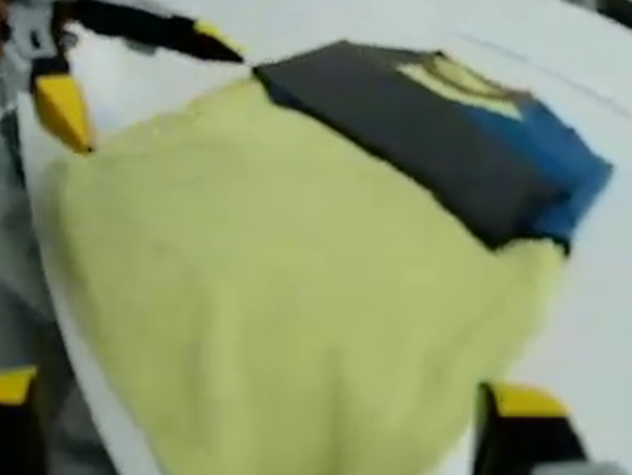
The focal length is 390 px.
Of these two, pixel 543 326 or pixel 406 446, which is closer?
pixel 406 446

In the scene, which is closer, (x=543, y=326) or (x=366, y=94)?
(x=543, y=326)

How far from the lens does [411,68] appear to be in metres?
0.388

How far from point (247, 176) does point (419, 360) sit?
0.576 ft

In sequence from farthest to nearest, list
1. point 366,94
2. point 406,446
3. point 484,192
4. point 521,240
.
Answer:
point 366,94
point 484,192
point 521,240
point 406,446

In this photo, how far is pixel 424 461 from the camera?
147mm

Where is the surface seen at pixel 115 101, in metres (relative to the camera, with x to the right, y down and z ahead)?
(-0.230, -0.158, 0.383)

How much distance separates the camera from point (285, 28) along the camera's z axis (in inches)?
19.93

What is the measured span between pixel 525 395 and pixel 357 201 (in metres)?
0.178

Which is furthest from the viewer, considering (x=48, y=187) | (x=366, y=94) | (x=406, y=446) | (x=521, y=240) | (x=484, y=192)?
(x=366, y=94)

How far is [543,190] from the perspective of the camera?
246 millimetres

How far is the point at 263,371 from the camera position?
0.588 ft

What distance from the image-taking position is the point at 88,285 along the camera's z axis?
211 mm

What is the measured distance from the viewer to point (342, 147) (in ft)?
0.970

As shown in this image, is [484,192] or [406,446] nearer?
[406,446]

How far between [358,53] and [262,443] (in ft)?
1.347

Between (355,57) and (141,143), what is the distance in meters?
0.257

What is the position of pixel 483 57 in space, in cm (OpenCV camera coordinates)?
(22.6, -22.3, 42.7)

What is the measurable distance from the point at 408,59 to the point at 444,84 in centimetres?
7.1

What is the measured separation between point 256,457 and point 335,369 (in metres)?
0.056

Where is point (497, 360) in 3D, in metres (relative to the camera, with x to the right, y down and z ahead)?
(0.094, 0.063, 0.175)

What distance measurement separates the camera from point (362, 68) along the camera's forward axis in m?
0.383

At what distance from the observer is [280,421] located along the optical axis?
162 millimetres
